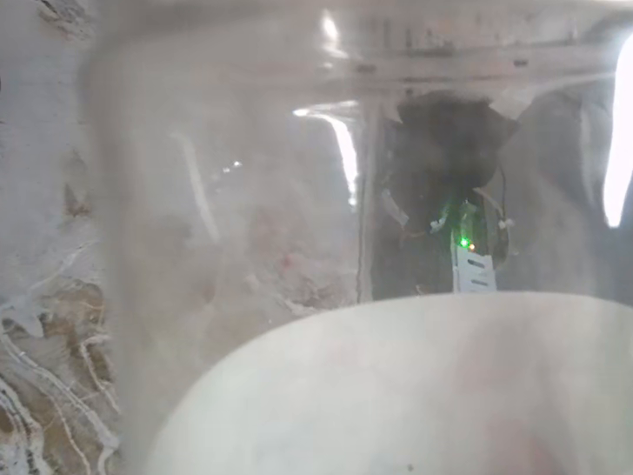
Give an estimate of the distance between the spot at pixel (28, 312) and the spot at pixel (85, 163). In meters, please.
0.115 meters
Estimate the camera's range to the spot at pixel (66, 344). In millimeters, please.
394 millimeters
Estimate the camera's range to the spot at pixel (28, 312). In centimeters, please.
39.9 centimeters
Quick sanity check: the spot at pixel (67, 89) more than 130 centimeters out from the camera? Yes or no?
no
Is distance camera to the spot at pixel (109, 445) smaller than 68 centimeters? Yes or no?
yes
